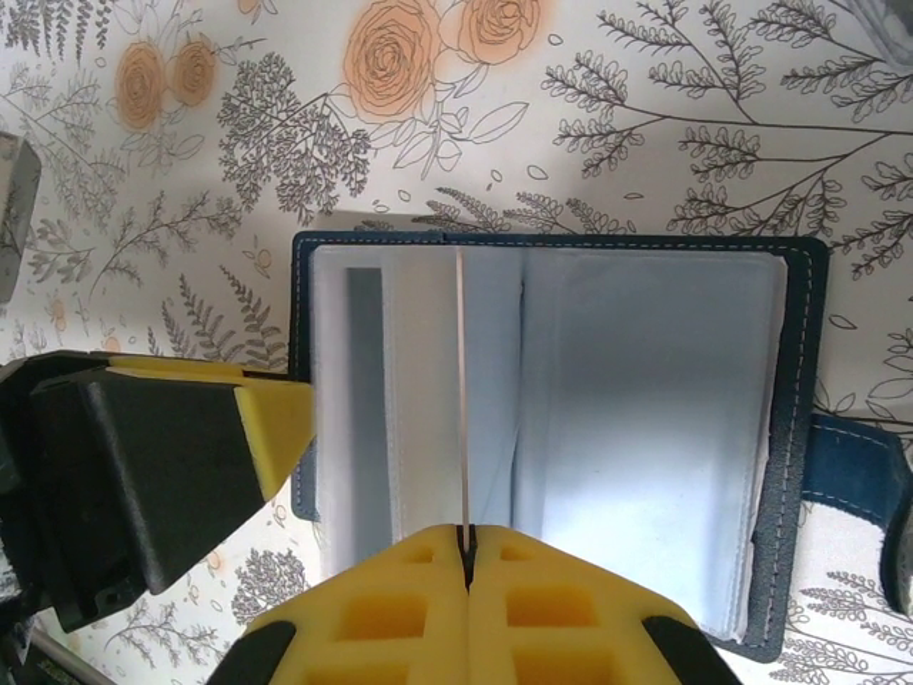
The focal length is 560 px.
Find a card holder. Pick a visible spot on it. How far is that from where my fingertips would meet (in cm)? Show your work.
Where the fingertips would meet: at (467, 554), depth ~ 9.3 cm
Card holder: at (568, 391), depth ~ 15.6 cm
Forward = object depth - fingertip depth = 15.6 - 9.3 = 6.3 cm
Right of the fingertips ~ 2.9 cm
Down from the fingertips ~ -2.2 cm
Total distance = sqrt(forward**2 + right**2 + down**2) = sqrt(6.3**2 + 2.9**2 + (-2.2)**2) = 7.3 cm
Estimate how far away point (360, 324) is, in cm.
14.1
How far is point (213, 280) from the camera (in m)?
0.24
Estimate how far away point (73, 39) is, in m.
0.28
